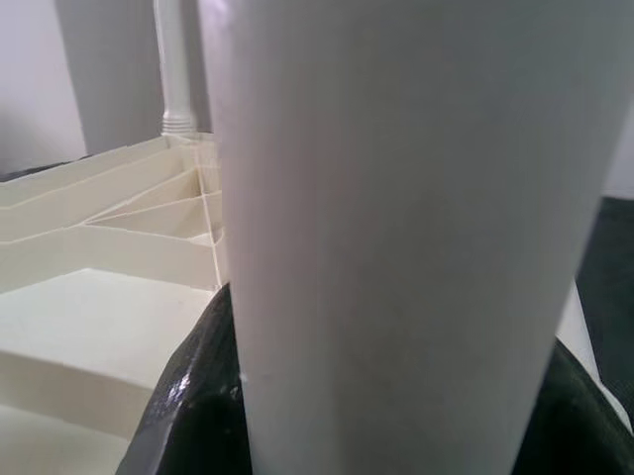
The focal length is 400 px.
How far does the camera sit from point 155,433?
0.184 ft

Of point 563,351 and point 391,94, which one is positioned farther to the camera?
point 563,351

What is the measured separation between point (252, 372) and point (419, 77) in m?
0.045

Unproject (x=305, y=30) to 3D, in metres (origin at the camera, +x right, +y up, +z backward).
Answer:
(-0.001, 0.023, -0.045)

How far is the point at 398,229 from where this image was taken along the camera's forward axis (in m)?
0.051

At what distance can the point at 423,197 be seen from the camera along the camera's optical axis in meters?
0.049

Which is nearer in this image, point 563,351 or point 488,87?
point 488,87

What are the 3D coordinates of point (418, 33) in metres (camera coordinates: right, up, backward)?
(0.011, 0.021, -0.043)

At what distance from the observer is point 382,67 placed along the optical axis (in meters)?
0.045

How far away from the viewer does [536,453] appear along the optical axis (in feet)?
0.207

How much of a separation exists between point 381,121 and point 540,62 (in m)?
0.019

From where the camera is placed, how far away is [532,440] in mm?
63

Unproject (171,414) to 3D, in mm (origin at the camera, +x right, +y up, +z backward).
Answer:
(-21, -26, -57)

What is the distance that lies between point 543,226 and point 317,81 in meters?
0.035

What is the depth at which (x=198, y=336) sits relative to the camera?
67 millimetres

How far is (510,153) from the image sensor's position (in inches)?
1.87

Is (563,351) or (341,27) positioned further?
(563,351)

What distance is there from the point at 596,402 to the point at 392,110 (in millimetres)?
54

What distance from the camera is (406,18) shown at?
0.043m
